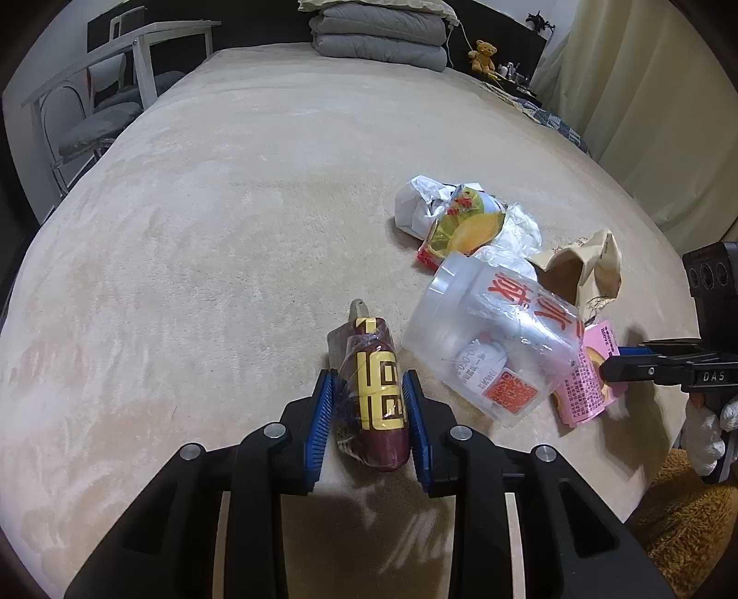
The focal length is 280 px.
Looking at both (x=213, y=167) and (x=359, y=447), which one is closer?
(x=359, y=447)

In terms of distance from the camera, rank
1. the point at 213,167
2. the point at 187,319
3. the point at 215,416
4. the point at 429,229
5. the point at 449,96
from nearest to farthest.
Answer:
1. the point at 215,416
2. the point at 187,319
3. the point at 429,229
4. the point at 213,167
5. the point at 449,96

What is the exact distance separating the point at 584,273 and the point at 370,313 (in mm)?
130

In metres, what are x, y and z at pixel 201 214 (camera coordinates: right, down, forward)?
(-0.120, -0.067, 0.169)

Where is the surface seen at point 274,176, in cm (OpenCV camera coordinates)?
(-7.9, -10.9, 20.8)

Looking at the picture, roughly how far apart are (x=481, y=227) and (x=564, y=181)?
1.251 feet

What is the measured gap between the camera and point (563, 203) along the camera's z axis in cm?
31.5

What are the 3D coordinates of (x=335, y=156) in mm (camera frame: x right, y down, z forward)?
(-33, -146, 247)

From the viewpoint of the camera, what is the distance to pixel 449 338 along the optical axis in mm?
116

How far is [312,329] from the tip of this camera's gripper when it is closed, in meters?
0.043

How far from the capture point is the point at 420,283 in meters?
0.183

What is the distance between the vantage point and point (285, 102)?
1.116ft

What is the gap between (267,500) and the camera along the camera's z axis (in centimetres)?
5.1

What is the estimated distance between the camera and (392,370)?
91mm

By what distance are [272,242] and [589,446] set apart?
10.57 inches

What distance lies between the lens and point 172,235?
0.509 feet

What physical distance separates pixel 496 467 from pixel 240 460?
6.8 centimetres

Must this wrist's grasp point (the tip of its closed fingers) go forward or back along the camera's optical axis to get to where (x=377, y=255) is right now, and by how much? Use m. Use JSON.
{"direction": "forward", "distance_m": 0.055}

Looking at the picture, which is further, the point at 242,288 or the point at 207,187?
the point at 207,187

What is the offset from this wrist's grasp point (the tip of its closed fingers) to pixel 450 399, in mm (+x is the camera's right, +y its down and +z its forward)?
(44, 15, 15)

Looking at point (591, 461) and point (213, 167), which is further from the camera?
point (213, 167)

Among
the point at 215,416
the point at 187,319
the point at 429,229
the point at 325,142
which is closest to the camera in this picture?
the point at 215,416

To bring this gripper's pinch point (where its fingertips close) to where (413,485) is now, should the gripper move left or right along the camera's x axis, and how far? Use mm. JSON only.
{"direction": "right", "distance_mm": 21}

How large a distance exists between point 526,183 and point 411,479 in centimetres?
37.2

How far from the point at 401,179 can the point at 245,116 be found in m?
0.243

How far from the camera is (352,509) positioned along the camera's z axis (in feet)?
0.345

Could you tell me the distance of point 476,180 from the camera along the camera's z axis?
0.915 feet
